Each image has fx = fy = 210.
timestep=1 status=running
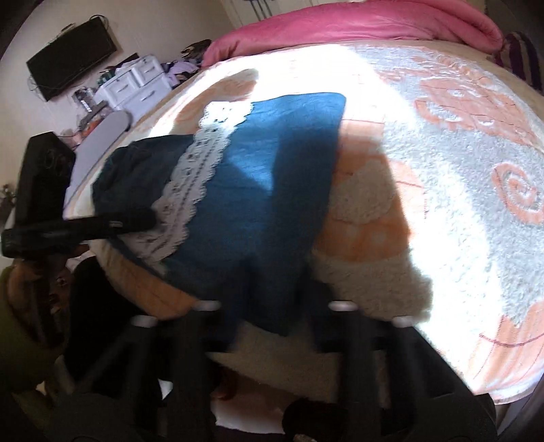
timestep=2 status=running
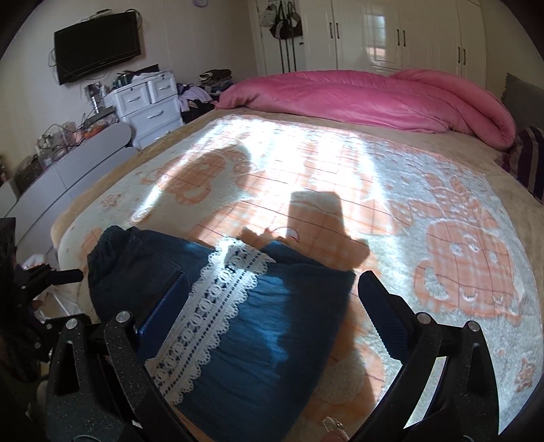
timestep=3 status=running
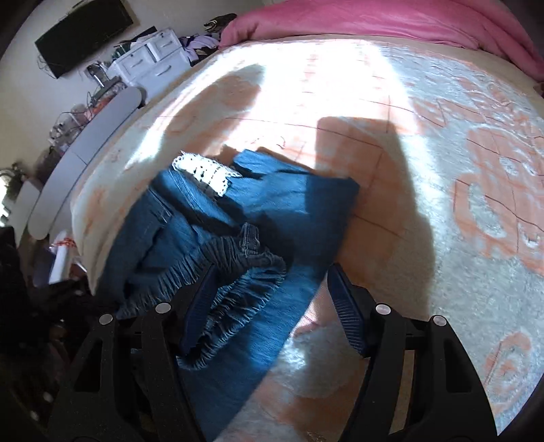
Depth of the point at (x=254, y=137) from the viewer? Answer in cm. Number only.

23.5

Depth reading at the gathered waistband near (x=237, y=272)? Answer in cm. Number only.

11.8

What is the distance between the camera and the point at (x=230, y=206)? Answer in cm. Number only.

15.9

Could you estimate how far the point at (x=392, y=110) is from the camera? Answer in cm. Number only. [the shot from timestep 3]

19.1

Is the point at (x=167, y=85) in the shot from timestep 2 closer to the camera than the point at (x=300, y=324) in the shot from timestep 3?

Nope

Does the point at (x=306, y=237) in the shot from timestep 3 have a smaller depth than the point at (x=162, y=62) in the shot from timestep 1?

Yep

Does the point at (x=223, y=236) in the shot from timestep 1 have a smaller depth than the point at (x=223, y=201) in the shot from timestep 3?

Yep

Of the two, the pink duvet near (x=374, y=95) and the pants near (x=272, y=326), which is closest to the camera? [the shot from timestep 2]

pants

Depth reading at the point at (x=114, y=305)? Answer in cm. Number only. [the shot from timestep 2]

20.2

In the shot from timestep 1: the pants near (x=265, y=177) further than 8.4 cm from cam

Yep

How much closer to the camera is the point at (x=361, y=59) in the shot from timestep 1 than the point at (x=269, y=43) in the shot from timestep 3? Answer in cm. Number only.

17.0

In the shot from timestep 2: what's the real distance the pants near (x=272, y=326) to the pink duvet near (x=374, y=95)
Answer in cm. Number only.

81.5

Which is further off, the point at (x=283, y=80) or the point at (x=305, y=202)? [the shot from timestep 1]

point at (x=283, y=80)

